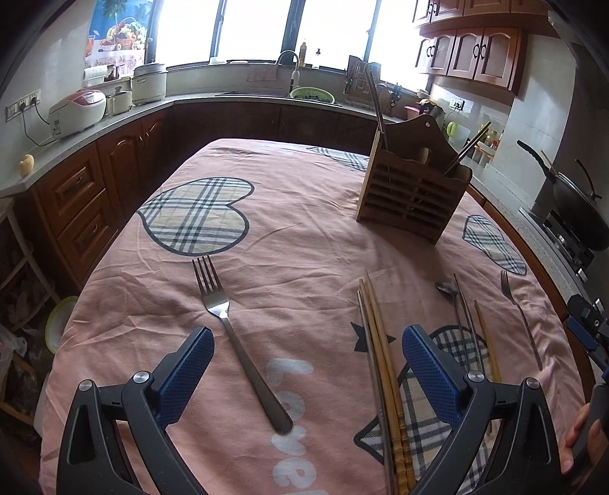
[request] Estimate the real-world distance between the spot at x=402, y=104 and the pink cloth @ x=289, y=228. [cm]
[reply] 195.3 cm.
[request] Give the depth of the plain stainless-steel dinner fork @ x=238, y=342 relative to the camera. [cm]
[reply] 21.2 cm.
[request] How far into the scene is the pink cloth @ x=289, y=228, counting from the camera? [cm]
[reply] 34.2 cm.
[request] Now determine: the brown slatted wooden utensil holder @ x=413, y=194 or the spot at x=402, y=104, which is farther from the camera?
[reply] The spot at x=402, y=104.
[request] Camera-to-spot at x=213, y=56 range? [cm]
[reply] 139.0 cm.
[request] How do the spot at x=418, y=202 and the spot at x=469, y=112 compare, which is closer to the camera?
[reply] The spot at x=418, y=202.
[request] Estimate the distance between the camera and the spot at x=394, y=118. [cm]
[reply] 160.0 cm.
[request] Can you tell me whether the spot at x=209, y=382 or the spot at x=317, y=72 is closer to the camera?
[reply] The spot at x=209, y=382.
